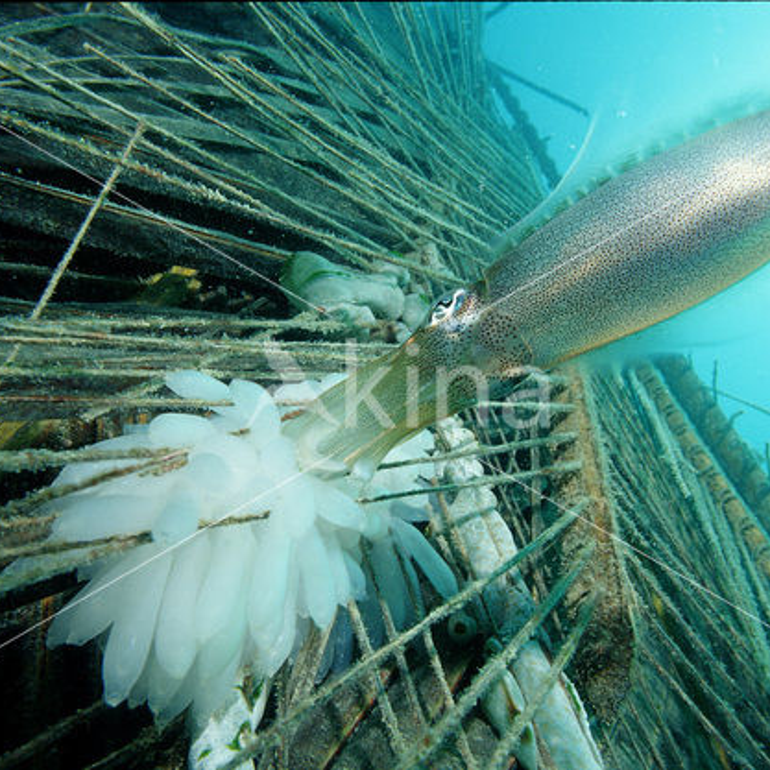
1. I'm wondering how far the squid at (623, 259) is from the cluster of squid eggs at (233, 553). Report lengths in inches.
9.8
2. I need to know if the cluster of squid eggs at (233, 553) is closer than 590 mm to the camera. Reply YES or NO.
YES
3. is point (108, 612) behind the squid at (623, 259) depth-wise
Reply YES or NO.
YES
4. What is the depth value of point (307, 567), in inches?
12.1
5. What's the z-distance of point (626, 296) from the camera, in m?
0.237
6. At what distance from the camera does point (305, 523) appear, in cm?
30.2
